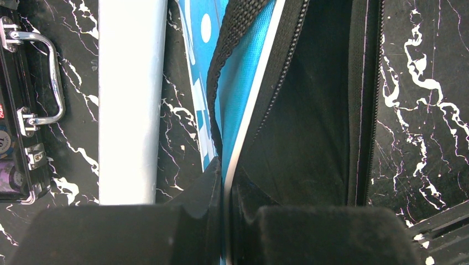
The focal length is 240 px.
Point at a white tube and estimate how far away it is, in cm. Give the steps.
Location: (132, 30)
Opposite edges: (100, 102), (160, 102)
Apparent size = 160 - 100 = 60 px
Physical size ≈ 6.0 cm
Depth = focal length · physical size / apparent size = 240 · 6.0 / 60 = 24.0 cm
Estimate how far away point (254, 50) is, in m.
0.09
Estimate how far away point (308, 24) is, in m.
0.26
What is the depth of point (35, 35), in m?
0.27
